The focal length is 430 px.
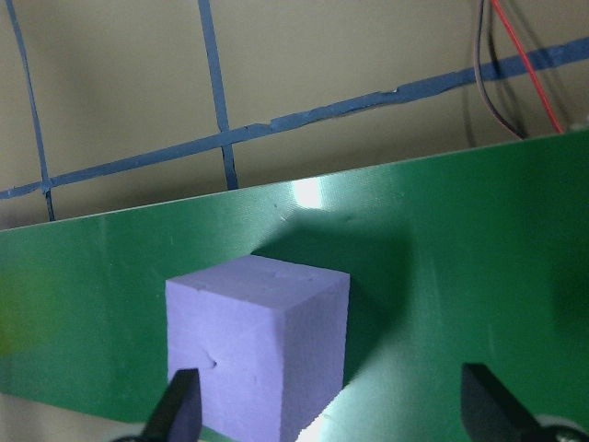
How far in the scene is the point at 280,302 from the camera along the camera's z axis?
0.17 metres

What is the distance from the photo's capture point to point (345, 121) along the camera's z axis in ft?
0.86

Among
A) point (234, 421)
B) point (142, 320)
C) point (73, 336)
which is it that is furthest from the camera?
point (73, 336)

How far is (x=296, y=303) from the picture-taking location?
16.4 centimetres

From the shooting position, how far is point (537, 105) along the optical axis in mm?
211

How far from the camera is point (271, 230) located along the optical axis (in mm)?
221

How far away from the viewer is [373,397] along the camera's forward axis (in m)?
0.20

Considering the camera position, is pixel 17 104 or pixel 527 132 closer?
pixel 527 132

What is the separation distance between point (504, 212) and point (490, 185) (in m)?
0.01

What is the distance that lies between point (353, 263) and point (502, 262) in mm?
63

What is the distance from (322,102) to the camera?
0.883 ft

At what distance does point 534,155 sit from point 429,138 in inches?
3.43

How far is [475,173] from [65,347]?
324 mm

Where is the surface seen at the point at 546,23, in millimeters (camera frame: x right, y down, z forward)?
(120, -95, 205)

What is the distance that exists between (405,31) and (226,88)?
0.427 feet

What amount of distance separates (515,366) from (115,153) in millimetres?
344

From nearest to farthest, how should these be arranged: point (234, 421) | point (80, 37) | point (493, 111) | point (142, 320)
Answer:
point (234, 421) → point (493, 111) → point (142, 320) → point (80, 37)

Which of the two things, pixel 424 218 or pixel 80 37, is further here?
pixel 80 37

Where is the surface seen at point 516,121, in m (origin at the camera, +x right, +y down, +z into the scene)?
(0.111, -0.051, 0.217)

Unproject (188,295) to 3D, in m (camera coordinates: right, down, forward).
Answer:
(-0.046, 0.031, 0.178)

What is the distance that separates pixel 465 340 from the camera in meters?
0.18

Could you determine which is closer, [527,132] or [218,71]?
[527,132]

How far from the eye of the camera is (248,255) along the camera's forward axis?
0.23 metres
